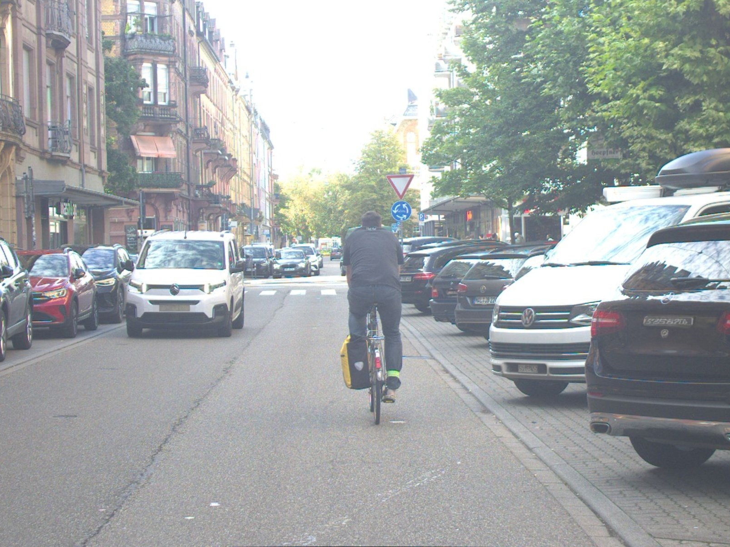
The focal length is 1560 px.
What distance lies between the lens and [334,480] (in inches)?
399

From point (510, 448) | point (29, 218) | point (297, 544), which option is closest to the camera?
point (297, 544)

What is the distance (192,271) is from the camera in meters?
26.7

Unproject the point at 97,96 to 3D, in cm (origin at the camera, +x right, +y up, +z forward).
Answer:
(-895, 587, 5210)

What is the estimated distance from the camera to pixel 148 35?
7849 centimetres

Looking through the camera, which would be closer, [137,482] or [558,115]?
[137,482]

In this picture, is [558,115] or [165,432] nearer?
[165,432]

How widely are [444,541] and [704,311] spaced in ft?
6.69

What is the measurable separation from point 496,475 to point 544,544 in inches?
97.2

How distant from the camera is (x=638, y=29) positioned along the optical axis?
3351 centimetres

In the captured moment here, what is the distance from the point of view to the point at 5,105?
36834 millimetres

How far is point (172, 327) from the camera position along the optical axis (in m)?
26.4

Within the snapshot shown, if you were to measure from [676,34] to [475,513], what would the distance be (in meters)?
25.3

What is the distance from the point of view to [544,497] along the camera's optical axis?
948 centimetres

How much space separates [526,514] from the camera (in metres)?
8.83

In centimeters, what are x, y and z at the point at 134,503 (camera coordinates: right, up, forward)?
(-136, -134, 919)

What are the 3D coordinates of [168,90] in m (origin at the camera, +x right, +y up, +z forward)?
(-10.00, 9.23, 79.15)

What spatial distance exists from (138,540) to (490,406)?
7522mm

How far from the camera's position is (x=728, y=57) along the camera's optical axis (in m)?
30.8

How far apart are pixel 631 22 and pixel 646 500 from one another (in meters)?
29.9

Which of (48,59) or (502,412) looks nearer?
(502,412)

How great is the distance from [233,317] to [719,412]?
1811cm

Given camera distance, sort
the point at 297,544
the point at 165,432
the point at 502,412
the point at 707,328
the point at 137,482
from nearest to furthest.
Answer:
the point at 297,544
the point at 707,328
the point at 137,482
the point at 165,432
the point at 502,412
